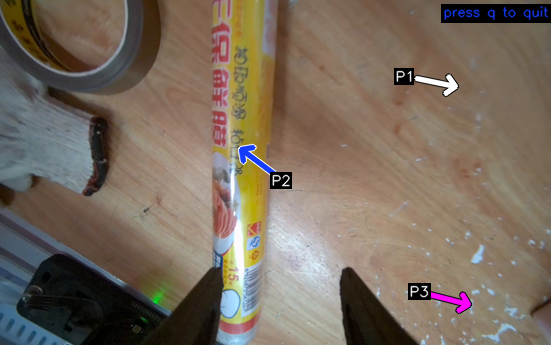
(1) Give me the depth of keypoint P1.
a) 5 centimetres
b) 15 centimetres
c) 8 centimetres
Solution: b) 15 centimetres
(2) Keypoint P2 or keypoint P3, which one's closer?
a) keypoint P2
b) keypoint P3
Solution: a) keypoint P2
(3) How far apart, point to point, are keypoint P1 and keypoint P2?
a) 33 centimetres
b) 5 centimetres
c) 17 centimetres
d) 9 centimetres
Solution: c) 17 centimetres
